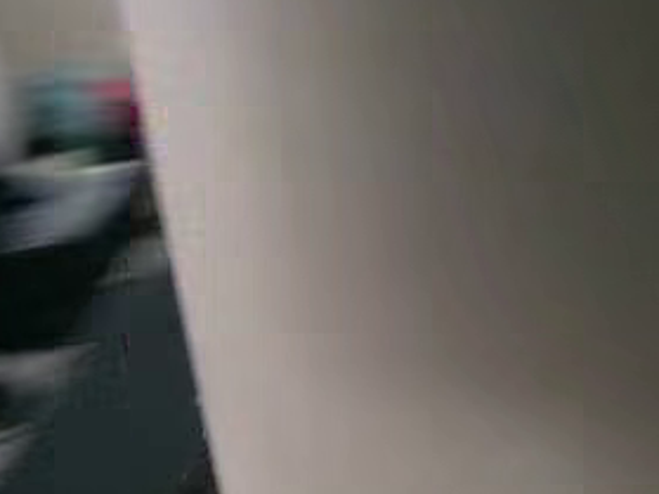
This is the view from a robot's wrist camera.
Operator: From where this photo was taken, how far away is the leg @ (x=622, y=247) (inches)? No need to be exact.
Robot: 2 inches
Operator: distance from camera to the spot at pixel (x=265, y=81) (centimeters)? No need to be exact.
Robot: 5 centimeters
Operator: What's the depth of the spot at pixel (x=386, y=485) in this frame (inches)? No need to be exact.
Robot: 2 inches
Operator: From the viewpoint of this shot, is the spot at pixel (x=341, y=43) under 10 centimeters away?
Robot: yes
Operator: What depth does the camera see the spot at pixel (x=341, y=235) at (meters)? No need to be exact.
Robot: 0.06 meters
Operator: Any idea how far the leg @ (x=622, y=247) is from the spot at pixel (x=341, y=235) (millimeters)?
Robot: 16 millimeters
